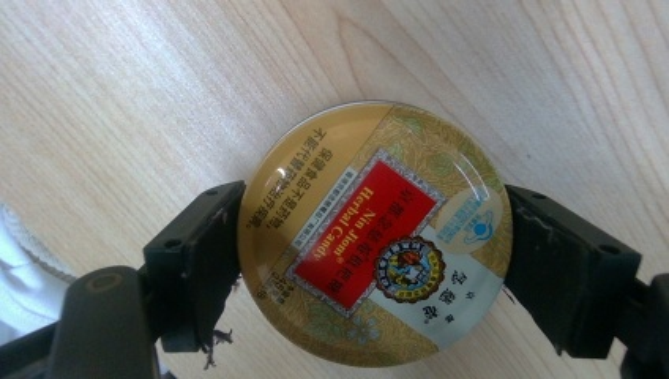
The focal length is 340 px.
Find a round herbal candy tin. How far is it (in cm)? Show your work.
Position in the image: (374, 217)
Endpoints: (239, 234), (510, 234)
Size in the image = 510 - 239 = 271 px
Actual size ≈ 6.5 cm
Depth = focal length * actual size / size in the image = 340 * 6.5 / 271 = 8.2 cm
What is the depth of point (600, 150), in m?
0.111
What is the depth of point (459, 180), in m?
0.079
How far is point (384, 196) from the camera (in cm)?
7.9
